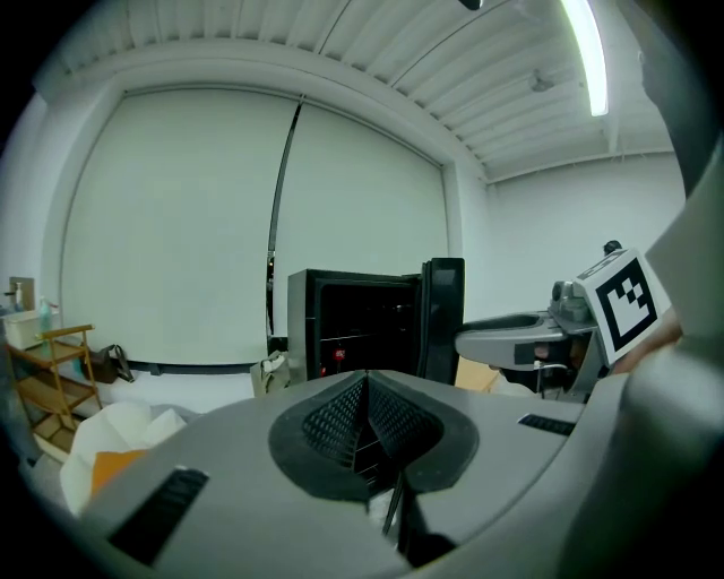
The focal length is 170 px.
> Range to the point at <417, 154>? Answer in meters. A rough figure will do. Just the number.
1.57
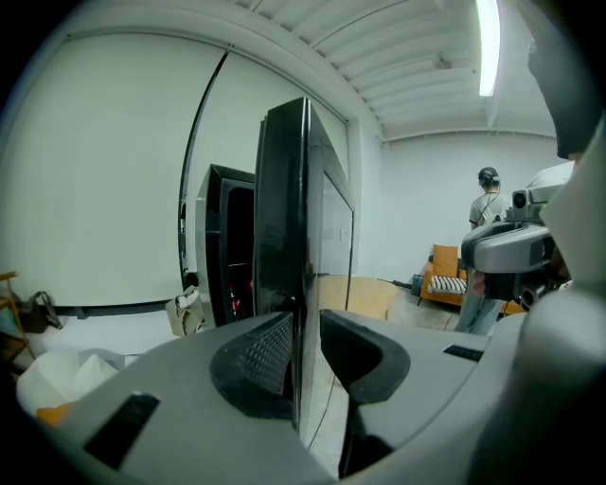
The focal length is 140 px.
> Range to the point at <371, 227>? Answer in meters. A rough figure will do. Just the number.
1.94
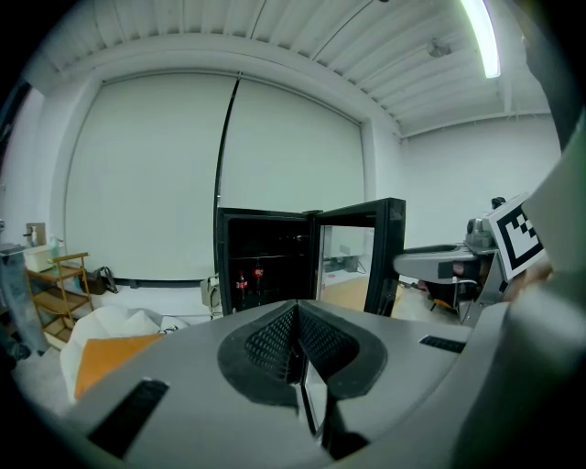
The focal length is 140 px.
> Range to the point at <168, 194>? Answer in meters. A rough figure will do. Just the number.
0.85
